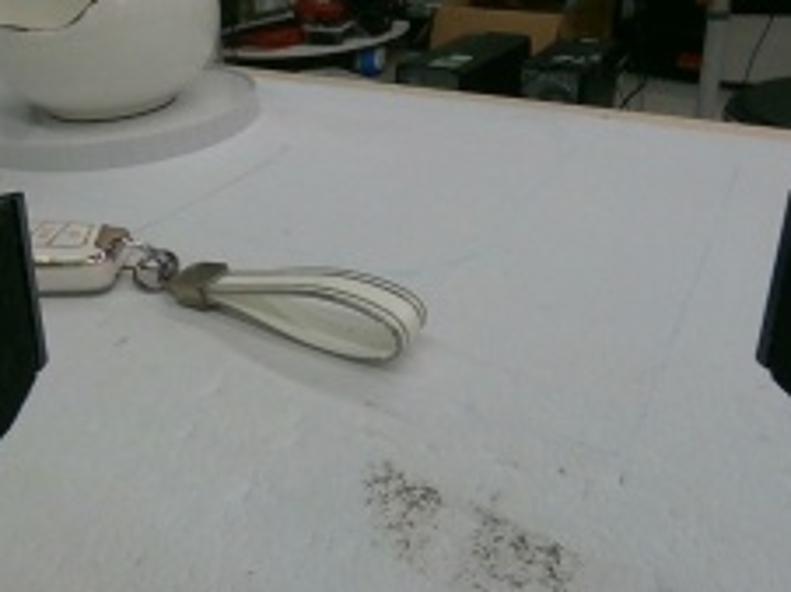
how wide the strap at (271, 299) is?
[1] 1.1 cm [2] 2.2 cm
2
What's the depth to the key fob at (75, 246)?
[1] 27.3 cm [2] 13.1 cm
1
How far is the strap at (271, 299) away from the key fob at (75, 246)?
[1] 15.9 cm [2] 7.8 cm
2
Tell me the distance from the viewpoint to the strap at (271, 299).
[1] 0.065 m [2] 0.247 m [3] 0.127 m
2
